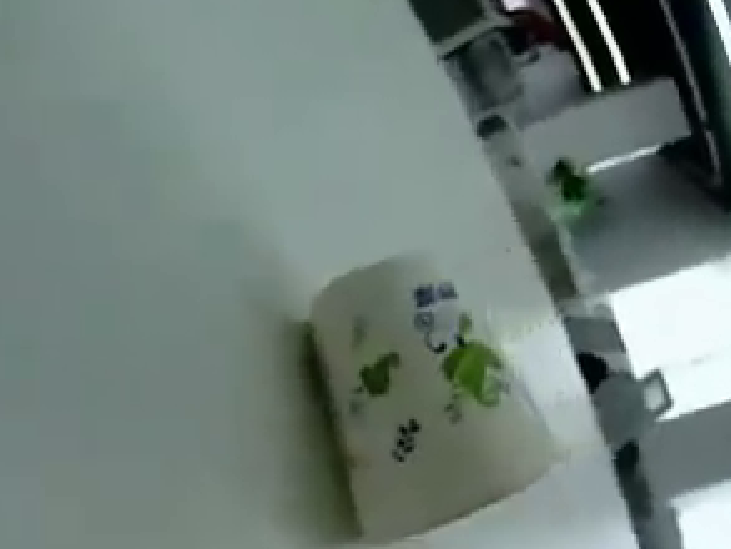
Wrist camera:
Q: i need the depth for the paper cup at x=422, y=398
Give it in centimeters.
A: It's roughly 14.7 cm from the lens.
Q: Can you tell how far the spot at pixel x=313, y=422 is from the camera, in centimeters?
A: 17.1 cm, roughly.
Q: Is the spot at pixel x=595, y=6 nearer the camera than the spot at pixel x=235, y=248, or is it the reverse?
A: Going with the spot at pixel x=235, y=248.
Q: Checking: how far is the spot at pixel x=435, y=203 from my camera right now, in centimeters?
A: I'd say 43.9 cm.
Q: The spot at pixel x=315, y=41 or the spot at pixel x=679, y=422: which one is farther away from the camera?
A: The spot at pixel x=679, y=422 is deeper.
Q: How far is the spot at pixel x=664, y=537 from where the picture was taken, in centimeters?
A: It's about 226.3 cm away.
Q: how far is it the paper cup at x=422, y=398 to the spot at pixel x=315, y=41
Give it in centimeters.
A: roughly 27.3 cm
